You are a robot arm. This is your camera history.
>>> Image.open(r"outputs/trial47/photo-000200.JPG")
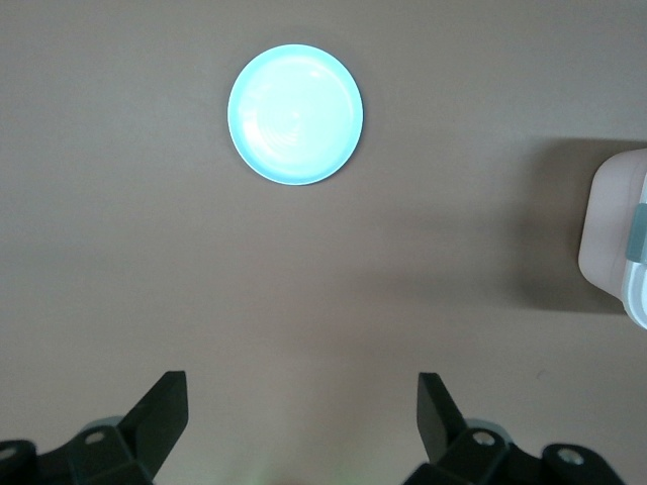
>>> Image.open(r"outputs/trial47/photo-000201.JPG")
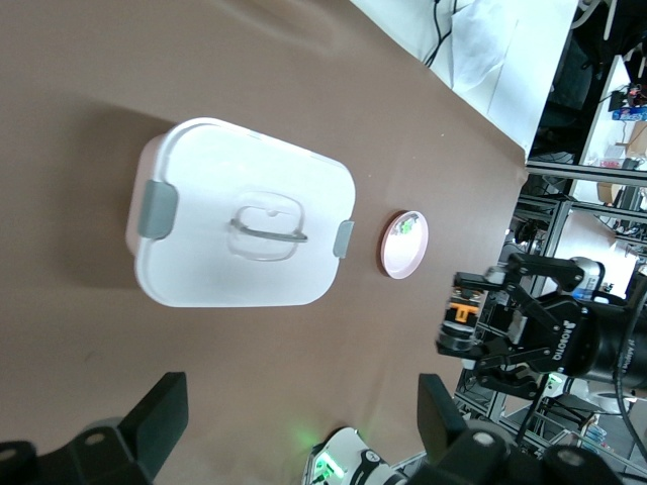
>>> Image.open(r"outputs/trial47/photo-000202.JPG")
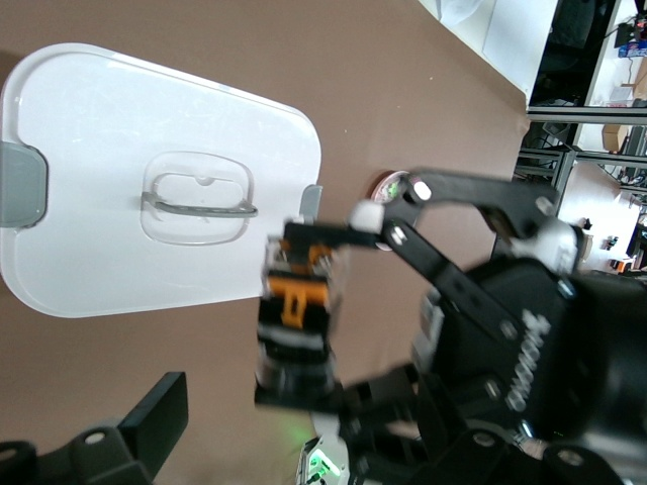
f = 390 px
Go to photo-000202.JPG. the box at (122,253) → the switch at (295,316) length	272 millimeters
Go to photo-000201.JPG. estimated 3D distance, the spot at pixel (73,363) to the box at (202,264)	273 millimeters
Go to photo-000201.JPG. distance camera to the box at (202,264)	500 millimeters
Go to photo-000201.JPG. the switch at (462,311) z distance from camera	349 millimeters
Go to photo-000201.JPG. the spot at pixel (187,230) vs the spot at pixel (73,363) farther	The spot at pixel (73,363)
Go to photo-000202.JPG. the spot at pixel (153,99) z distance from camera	352 millimeters
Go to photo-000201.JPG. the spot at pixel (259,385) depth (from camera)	837 millimeters
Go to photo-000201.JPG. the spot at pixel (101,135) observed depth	521 millimeters
